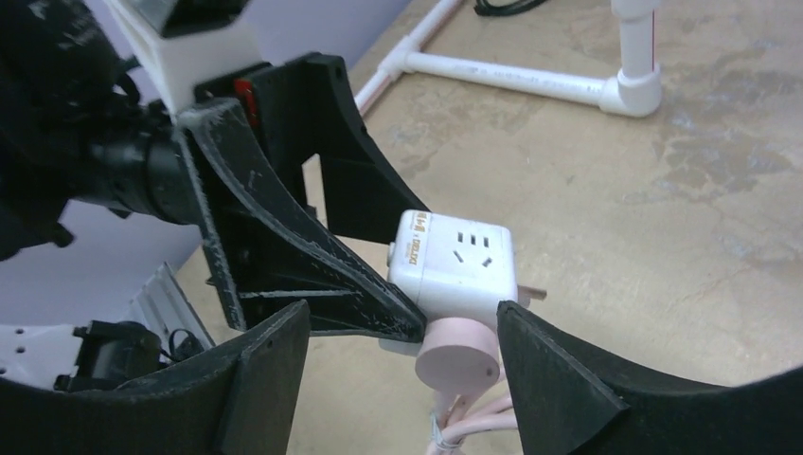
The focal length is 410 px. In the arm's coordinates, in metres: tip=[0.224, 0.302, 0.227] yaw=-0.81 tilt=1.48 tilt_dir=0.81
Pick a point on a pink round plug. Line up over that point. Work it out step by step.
Pink round plug: pixel (458, 354)
Going straight down, the gripper lands at: (440, 336)
Error right in the image ~ 0.004 m
Error up in the image ~ -0.007 m
Image right, in the arm's axes = (cos(yaw), sin(yaw)) = (cos(-0.81), sin(-0.81)) = (0.689, -0.724)
Image up, in the arm's axes = (-sin(yaw), cos(yaw)) = (0.724, 0.689)
Move = error right * image right + error up * image up = 0.004 * (0.689, -0.724) + (-0.007) * (0.724, 0.689) = (-0.002, -0.008) m
Target = tip + move = (0.224, 0.302) + (-0.002, -0.008) = (0.222, 0.294) m
Distance to move = sqrt((-0.002)**2 + (-0.008)**2) = 0.008 m
Lined up before moving (within 0.02 m)? 0.008 < 0.02, so yes
